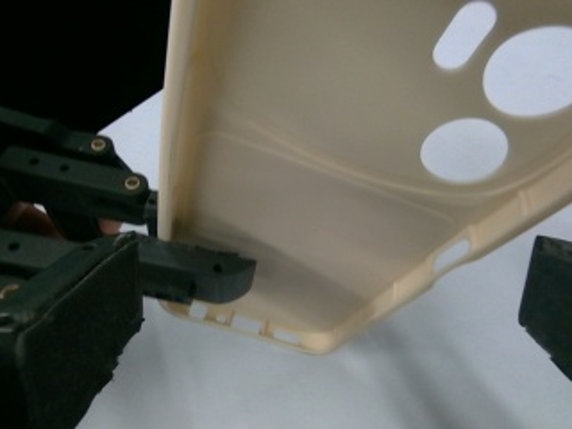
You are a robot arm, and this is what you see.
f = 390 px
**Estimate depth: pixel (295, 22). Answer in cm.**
About 7.4 cm.

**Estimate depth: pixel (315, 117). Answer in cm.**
About 8.9 cm.

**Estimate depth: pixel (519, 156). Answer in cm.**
About 8.8 cm.

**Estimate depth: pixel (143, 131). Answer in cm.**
About 40.0 cm.

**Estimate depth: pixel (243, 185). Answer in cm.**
About 10.9 cm.

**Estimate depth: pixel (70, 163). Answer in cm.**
About 13.4 cm.

